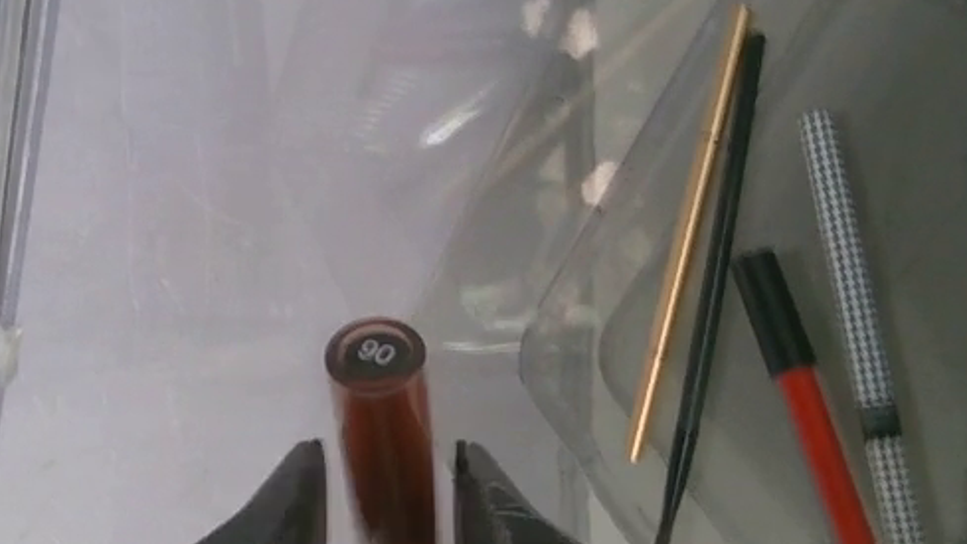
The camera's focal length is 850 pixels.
The gold pencil located at (701, 173) is offset from the red pencil located at (770, 311), in the camera's directions, by 1.1 cm left, 4.6 cm up and 2.5 cm forward.
In image coordinates, the checkered pencil located at (823, 159) lies on the following side of the gripper: right.
The vertical direction in the picture that takes the checkered pencil located at (823, 159) to the red pencil located at (770, 311) is down.
